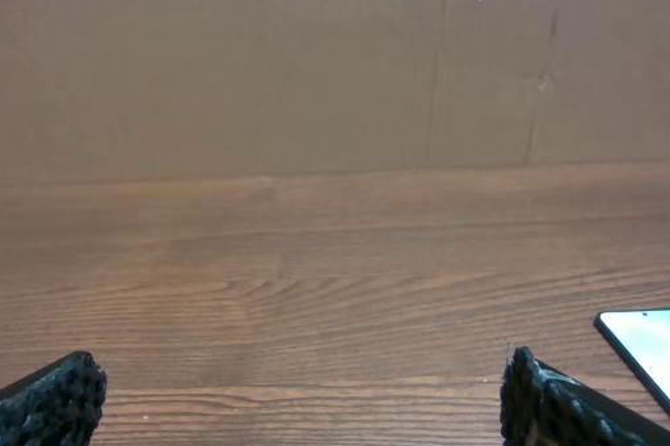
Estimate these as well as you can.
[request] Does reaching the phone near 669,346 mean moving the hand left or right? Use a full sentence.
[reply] The lateral correction needed for the phone near 669,346 is to the right.
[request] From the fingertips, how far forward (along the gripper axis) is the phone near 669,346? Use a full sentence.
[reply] Projected onto the approach axis, the distance from the fingertips to the phone near 669,346 comes to 16.7 cm.
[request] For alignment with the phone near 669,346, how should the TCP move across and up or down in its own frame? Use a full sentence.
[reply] The in-plane displacement from the gripper axis to the phone near 669,346 amounts to 26.4 cm right and 14.3 cm down.
